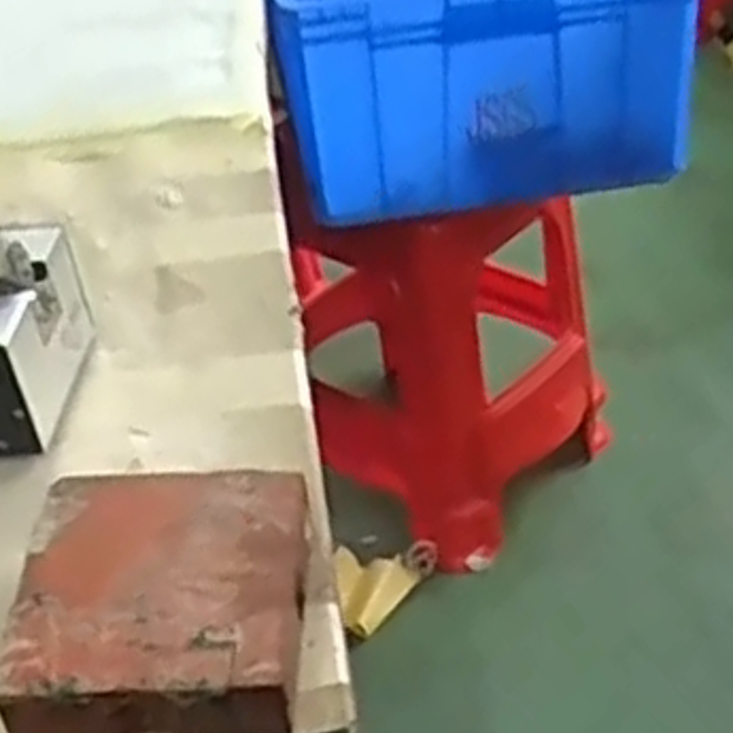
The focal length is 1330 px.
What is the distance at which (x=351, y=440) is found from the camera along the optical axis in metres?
1.63

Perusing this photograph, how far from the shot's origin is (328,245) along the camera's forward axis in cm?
155.2

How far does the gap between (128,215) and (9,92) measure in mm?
222

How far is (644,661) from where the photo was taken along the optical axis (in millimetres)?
1573

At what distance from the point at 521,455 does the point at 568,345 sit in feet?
0.57

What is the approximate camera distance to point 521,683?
5.083ft

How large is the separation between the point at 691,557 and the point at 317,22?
822mm

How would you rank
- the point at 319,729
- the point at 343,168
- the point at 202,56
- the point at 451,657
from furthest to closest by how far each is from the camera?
the point at 451,657, the point at 343,168, the point at 202,56, the point at 319,729

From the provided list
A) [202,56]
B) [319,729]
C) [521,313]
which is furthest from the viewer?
[521,313]

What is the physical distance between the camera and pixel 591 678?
156.0 cm

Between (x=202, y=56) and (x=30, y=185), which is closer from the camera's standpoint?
(x=30, y=185)

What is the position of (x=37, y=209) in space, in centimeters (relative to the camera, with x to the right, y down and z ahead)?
(-23.1, -10.8, 98.2)

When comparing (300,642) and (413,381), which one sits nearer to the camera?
(300,642)

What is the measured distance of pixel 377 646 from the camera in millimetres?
1557

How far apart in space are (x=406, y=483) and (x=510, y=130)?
0.50 metres

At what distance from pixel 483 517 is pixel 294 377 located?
2.967 ft

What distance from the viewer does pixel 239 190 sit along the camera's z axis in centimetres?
100.3

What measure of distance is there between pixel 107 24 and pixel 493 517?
770mm

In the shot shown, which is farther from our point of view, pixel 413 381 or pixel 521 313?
pixel 521 313

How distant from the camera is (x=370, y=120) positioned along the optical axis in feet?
4.30

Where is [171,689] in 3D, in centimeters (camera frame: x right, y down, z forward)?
(-8.4, 13.9, 57.0)

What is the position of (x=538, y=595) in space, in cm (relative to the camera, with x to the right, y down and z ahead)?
(21.6, 28.8, 164.5)

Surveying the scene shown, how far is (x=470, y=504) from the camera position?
1.65 metres
